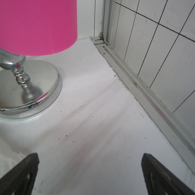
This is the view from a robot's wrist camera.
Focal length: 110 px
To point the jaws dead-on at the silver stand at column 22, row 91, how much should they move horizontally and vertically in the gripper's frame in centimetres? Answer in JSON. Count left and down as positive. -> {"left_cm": 13.5, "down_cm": -0.3}
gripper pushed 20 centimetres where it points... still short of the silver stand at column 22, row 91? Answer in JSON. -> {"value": false}
